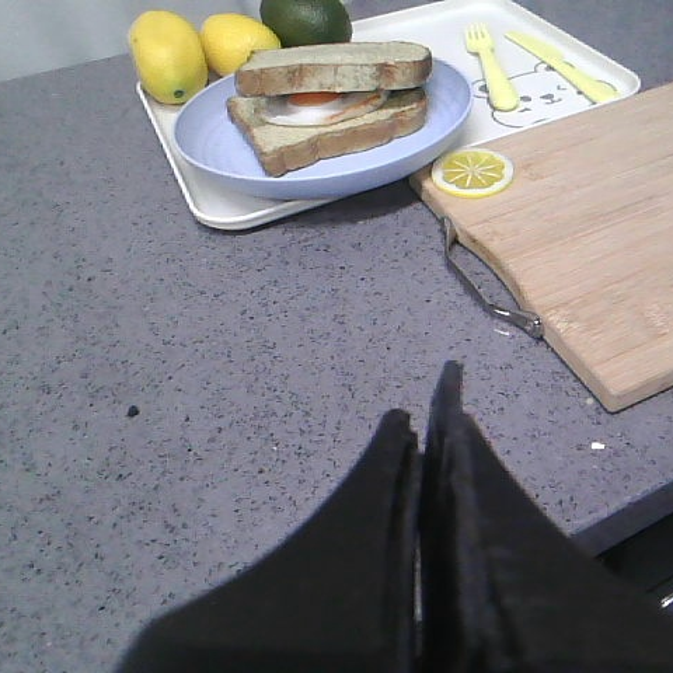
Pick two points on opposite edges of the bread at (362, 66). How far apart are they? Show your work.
Actual span ≈ 13.8 cm
Endpoints: (237, 71), (431, 64)
Span in pixels = √((431 − 237)² + (71 − 64)²) = 194 px
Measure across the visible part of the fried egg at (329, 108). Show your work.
Actual span ≈ 8.5 cm
Endpoints: (264, 111), (378, 106)
Span in pixels = √((378 − 264)² + (111 − 106)²) = 114 px
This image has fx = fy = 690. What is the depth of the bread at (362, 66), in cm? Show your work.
Depth = focal length × actual span ÷ span in pixels = 690 × 13.8 ÷ 194 = 49.1 cm
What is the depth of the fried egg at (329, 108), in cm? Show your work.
Depth = focal length × actual span ÷ span in pixels = 690 × 8.5 ÷ 114 = 51.4 cm
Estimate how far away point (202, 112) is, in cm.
54.0
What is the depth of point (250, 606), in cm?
6.2
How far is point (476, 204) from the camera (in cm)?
45.5
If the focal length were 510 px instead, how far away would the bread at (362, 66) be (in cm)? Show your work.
Depth = focal length × actual span ÷ span in pixels = 510 × 13.8 ÷ 194 = 36.3 cm
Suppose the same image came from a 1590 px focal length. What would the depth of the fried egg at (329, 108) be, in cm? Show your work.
Depth = focal length × actual span ÷ span in pixels = 1590 × 8.5 ÷ 114 = 118.6 cm
